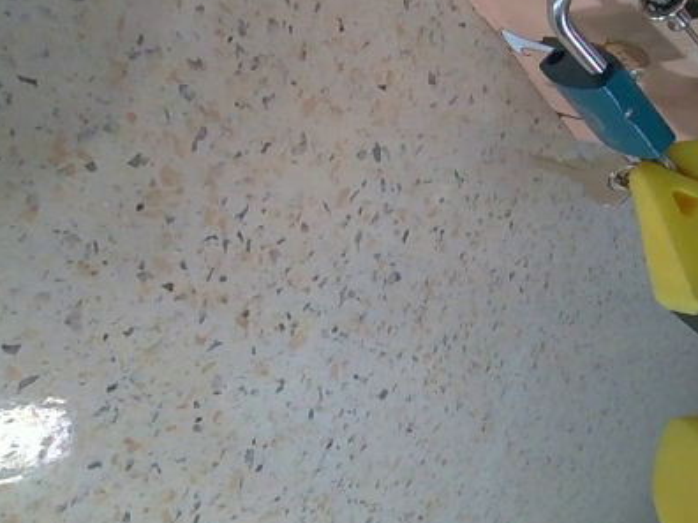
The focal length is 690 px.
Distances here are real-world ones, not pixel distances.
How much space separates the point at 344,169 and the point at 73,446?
0.082 meters

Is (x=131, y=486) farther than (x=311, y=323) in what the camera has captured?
No

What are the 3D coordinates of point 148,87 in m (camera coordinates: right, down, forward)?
(-0.035, -0.030, 0.115)

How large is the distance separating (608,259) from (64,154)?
26.5cm

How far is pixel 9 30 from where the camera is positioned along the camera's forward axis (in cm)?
9.5

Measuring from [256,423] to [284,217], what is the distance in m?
0.050

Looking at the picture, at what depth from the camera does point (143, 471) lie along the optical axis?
142 millimetres

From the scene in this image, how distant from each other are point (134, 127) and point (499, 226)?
0.466 feet

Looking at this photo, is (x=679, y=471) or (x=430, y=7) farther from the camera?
(x=430, y=7)

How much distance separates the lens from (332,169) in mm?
158

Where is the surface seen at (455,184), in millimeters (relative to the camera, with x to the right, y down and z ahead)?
(31, -23, 199)

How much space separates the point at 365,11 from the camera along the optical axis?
0.491 ft

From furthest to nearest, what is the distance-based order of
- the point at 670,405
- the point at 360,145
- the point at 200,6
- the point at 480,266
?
1. the point at 670,405
2. the point at 480,266
3. the point at 360,145
4. the point at 200,6

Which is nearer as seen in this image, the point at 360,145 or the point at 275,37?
the point at 275,37

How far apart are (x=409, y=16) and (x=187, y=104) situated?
0.067 m

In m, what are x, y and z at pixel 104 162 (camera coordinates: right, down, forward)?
(-0.042, -0.017, 0.113)

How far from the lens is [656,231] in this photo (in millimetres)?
168

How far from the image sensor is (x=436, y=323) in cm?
21.5

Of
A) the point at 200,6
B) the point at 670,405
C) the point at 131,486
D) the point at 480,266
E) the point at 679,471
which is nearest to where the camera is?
the point at 679,471

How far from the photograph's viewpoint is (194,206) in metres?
0.131

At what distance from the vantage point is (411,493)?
0.237 meters

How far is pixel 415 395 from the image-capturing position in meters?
0.219

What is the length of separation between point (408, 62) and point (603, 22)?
0.151 feet
